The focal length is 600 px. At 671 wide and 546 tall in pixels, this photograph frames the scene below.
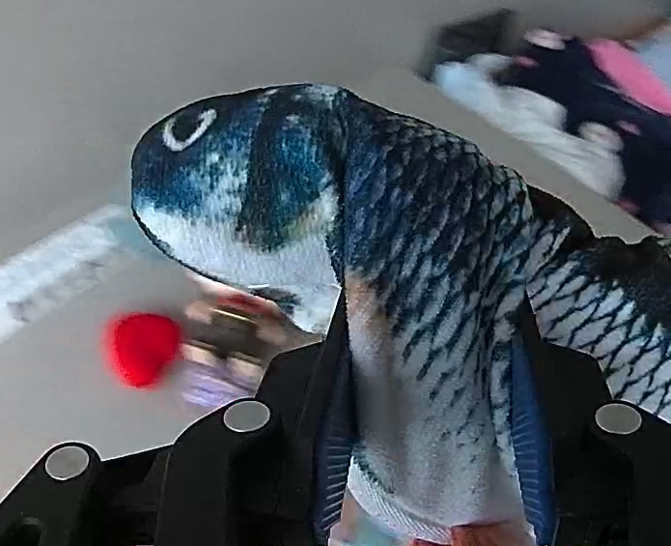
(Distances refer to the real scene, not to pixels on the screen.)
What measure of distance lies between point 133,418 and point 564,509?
1.023 feet

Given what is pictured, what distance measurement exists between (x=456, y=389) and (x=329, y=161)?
5.0 centimetres

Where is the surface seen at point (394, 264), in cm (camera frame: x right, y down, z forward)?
(1.1, -0.2, 10.8)

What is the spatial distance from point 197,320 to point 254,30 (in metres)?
0.25

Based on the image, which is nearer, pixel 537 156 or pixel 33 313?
pixel 33 313

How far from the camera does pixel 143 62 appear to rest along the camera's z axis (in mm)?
422

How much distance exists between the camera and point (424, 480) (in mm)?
112

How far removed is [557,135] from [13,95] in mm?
570

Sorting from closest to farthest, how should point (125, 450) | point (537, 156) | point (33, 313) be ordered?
point (125, 450) → point (33, 313) → point (537, 156)

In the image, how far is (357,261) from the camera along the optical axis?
109 millimetres

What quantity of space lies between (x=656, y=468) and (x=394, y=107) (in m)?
0.56

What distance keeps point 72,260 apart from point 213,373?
13.0cm

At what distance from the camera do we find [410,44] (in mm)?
652

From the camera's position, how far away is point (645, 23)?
134.1 cm

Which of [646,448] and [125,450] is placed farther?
[125,450]

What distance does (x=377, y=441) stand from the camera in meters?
0.11

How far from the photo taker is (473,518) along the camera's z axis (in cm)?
11.3

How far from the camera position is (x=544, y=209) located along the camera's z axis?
12.0 centimetres

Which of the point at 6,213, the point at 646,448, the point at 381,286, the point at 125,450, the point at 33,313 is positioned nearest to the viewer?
the point at 646,448

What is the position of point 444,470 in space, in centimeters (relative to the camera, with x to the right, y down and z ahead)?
(2.0, 3.9, 11.0)

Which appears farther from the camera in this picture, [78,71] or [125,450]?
[78,71]

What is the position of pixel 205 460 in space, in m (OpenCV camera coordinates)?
(-0.018, 0.025, 0.076)

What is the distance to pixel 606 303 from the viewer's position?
111 millimetres
